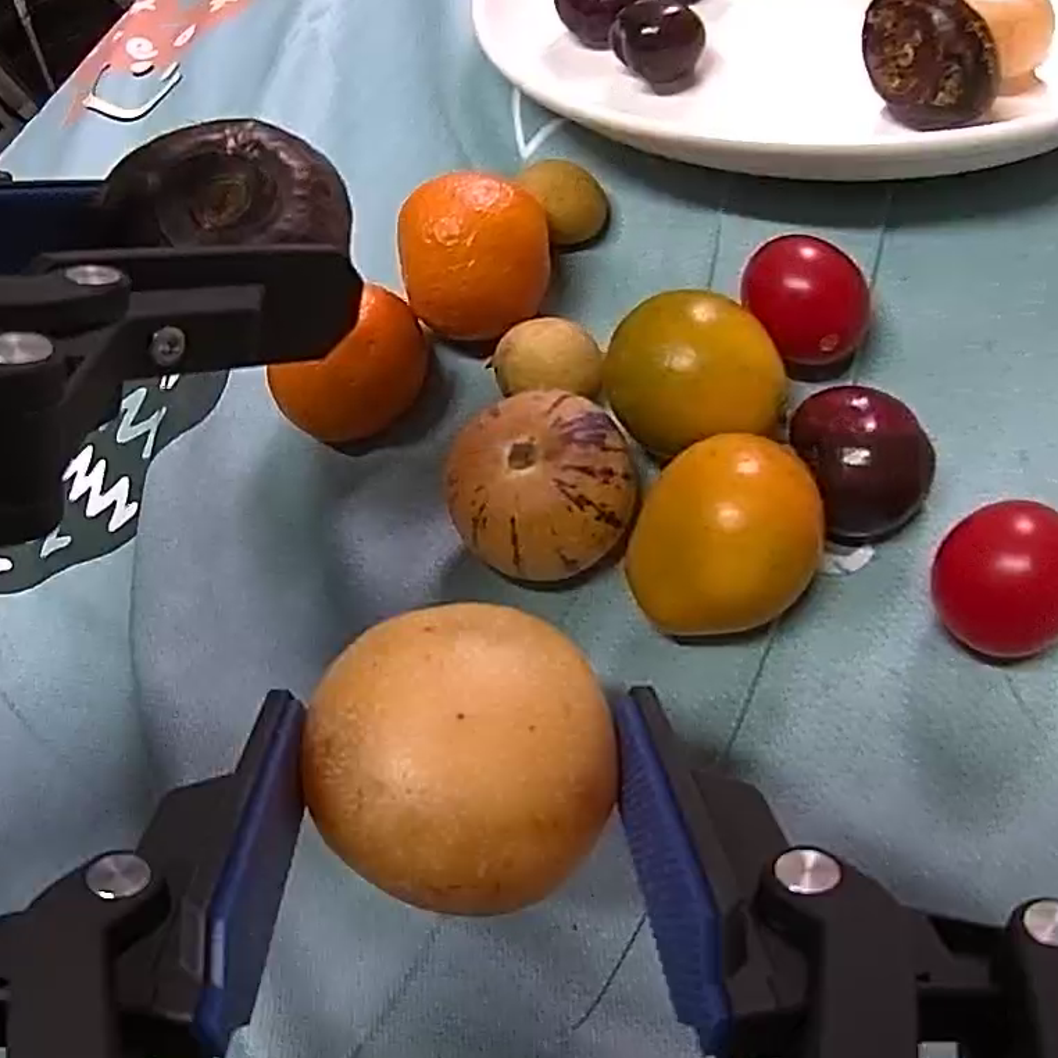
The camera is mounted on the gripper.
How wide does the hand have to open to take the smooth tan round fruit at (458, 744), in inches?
That'd be about 1.7 inches.
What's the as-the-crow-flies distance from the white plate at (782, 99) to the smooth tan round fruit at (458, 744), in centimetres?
Approximately 22.0 centimetres.
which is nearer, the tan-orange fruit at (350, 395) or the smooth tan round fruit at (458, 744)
the smooth tan round fruit
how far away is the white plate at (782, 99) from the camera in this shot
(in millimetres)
Roughly 228 millimetres.
